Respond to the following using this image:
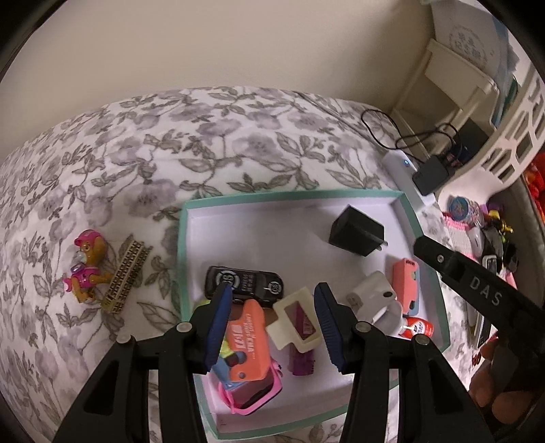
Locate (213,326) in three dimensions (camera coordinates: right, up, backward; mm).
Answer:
(-24, -38, -78)

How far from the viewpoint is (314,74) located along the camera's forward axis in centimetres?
36.5

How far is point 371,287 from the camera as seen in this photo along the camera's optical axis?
7.23 inches

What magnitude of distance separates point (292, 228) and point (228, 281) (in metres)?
0.10

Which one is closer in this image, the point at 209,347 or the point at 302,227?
the point at 209,347

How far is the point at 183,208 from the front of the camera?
18.7 cm

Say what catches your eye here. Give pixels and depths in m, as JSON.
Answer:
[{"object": "shallow teal-rimmed box", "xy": [181, 245], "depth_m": 0.174}, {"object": "floral cover", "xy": [136, 153], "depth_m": 0.239}, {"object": "black charger plug", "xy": [358, 235], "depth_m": 0.199}, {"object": "white clip", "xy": [375, 300], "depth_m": 0.169}, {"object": "black toy car", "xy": [244, 283], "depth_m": 0.168}, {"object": "pink case", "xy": [407, 283], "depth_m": 0.199}]

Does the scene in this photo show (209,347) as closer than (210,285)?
Yes

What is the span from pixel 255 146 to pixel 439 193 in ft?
1.17

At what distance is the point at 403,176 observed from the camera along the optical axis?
0.921 ft

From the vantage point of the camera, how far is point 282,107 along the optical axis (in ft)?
1.09

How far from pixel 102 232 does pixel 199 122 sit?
21.9 cm

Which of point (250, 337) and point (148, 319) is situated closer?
point (250, 337)

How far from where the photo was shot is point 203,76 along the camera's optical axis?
12.94 inches

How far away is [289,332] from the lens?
0.16 meters

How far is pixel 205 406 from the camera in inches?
4.93

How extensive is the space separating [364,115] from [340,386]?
19.51 inches

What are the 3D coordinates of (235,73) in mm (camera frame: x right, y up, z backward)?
(-75, 335, -339)
